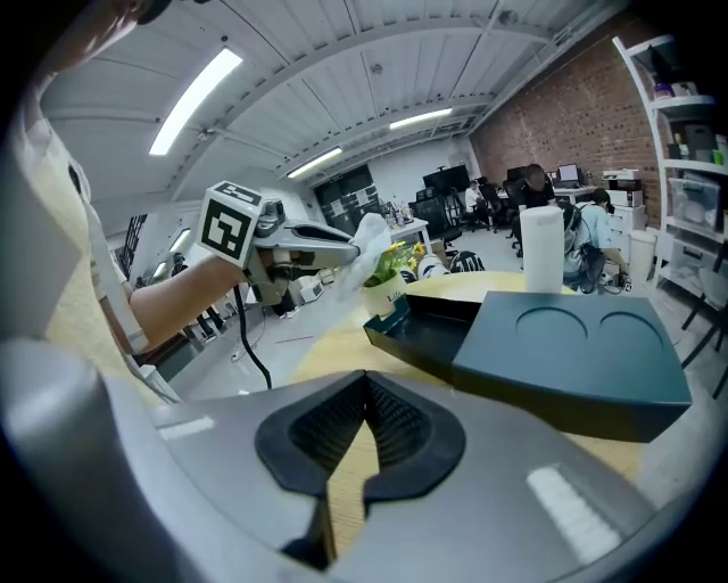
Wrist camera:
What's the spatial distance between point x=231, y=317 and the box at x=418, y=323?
roughly 4.51 m
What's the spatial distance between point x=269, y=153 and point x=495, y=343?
roughly 3.94 m
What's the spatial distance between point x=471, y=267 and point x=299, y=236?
roughly 1.64 m
